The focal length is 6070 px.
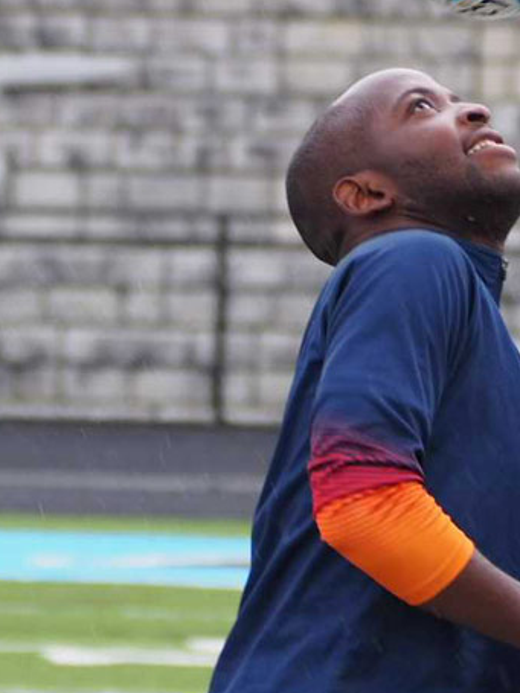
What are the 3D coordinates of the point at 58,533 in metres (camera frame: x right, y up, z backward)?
(-1.11, -1.04, -33.58)

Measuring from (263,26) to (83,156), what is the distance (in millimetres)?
1811

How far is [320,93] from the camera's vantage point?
1940 inches

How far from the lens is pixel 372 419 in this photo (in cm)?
686

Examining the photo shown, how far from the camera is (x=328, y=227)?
759 cm

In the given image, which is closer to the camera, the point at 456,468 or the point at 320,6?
the point at 456,468

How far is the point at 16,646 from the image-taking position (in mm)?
24314

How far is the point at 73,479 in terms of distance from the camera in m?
39.7

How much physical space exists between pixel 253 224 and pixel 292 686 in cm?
4193

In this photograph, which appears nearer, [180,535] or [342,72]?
[180,535]

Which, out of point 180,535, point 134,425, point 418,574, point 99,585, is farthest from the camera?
point 134,425

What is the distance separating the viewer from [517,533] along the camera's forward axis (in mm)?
7315

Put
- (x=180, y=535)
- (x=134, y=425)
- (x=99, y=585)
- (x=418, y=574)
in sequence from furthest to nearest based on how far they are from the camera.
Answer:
(x=134, y=425)
(x=180, y=535)
(x=99, y=585)
(x=418, y=574)

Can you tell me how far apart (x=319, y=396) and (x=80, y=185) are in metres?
42.5

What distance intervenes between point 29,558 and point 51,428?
55.2ft

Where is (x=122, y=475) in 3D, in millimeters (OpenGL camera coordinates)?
(-909, -859, -40203)

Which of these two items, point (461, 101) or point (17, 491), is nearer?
point (461, 101)

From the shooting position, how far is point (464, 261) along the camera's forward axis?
7.19 m

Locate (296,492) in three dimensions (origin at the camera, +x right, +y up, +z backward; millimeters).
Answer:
(44, -175, -7262)

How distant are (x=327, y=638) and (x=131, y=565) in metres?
23.2

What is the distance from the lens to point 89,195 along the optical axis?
49.4 m

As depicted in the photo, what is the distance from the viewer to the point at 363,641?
7.11 meters

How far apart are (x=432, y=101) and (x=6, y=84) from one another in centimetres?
4170
